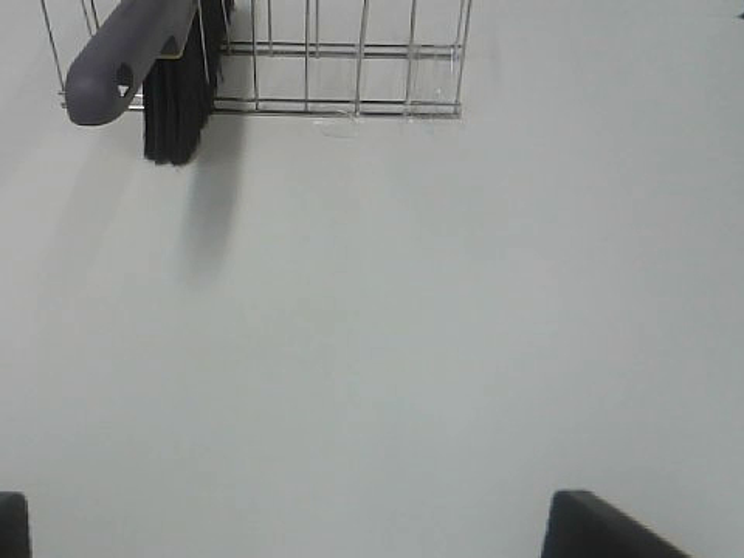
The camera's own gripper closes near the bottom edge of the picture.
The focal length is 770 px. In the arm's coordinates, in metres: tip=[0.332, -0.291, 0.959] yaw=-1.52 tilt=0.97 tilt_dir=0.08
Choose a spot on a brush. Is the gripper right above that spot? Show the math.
Brush: pixel (123, 53)
Going straight down, the gripper lands: below the picture
Offset right in the picture ~ -0.083 m
Offset up in the picture ~ 0.307 m
Picture right, in the arm's axes = (cos(yaw), sin(yaw)) = (cos(-1.52), sin(-1.52)) = (0.051, -0.999)
Picture up, in the arm's axes = (-sin(yaw), cos(yaw)) = (0.999, 0.051)
Move = offset right * picture right + offset up * picture up = -0.083 * (0.051, -0.999) + 0.307 * (0.999, 0.051) = (0.302, 0.099) m
Target = tip + move = (0.332, -0.291) + (0.302, 0.099) = (0.634, -0.192) m
Length of the move = sqrt(0.302**2 + 0.099**2) = 0.318 m
Lined up (within 0.02 m)? 0.318 >= 0.02, so no
